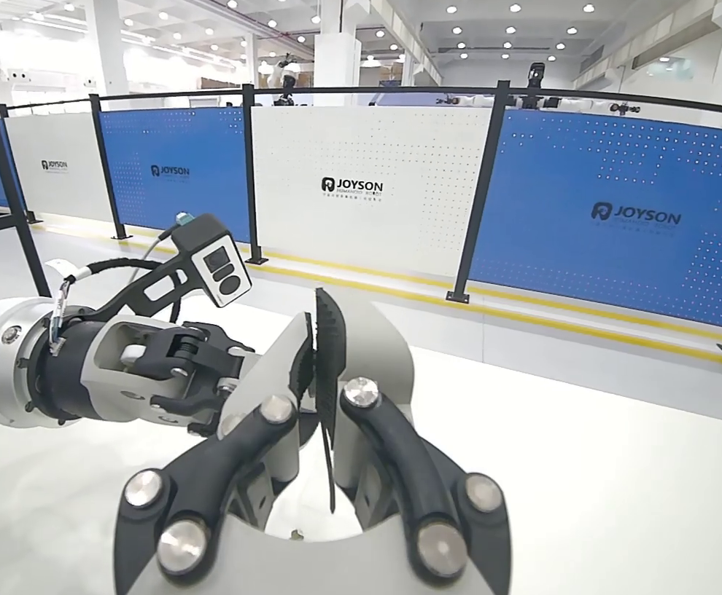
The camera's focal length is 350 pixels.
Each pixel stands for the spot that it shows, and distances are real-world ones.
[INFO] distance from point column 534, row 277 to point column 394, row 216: 90 centimeters
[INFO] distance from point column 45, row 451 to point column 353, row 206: 215 centimeters
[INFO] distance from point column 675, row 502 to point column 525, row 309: 193 centimeters
